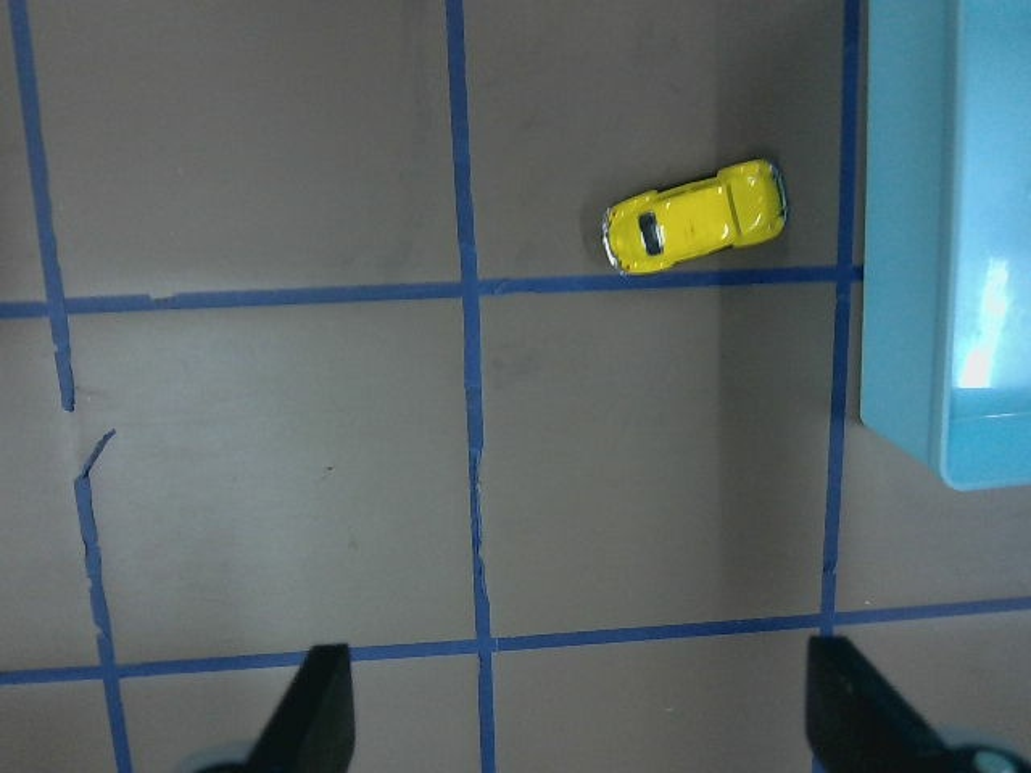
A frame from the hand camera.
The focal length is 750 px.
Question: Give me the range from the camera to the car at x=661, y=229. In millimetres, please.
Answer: That's 442 millimetres.

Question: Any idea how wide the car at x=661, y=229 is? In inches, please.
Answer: I'd estimate 1.7 inches.

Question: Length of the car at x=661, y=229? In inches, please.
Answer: Around 4.4 inches long.

